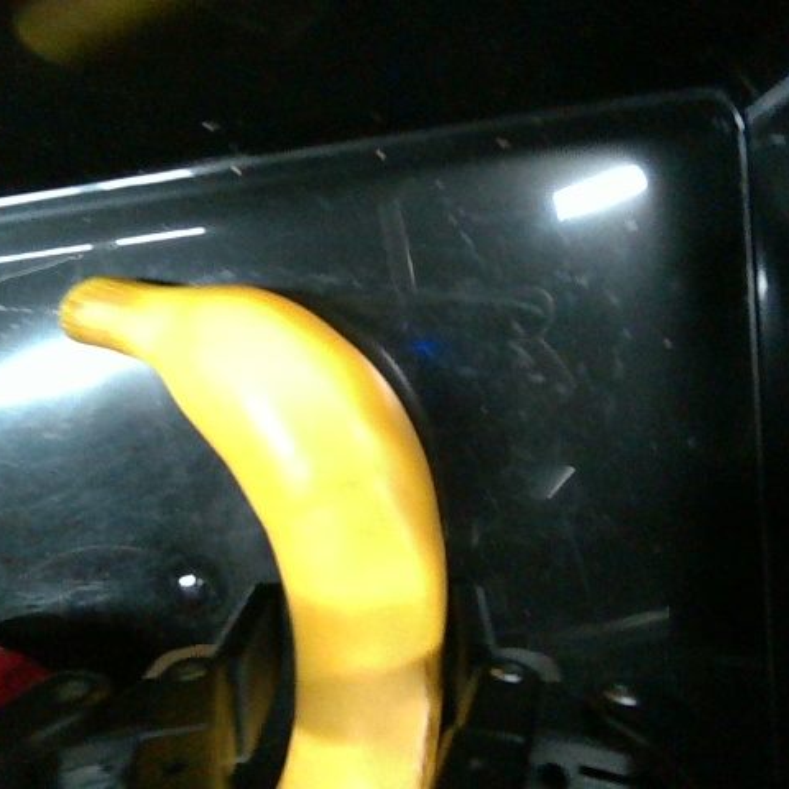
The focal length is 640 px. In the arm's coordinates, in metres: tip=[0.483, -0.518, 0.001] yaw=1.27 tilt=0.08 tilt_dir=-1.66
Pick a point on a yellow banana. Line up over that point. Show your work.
Yellow banana: pixel (306, 423)
Spot straight below the gripper: (364, 642)
Offset right in the picture: about -0.005 m
Offset up in the picture: about 0.062 m
Picture right, in the arm's axes = (cos(yaw), sin(yaw)) = (cos(1.27), sin(1.27)) = (0.296, 0.955)
Picture up, in the arm's axes = (-sin(yaw), cos(yaw)) = (-0.955, 0.296)
Move = offset right * picture right + offset up * picture up = -0.005 * (0.296, 0.955) + 0.062 * (-0.955, 0.296) = (-0.061, 0.014) m
Target = tip + move = (0.483, -0.518) + (-0.061, 0.014) = (0.422, -0.504) m
Length of the move = sqrt((-0.061)^2 + 0.014^2) = 0.063 m
Lined up already (within 0.02 m)? 0.063 >= 0.02, so no
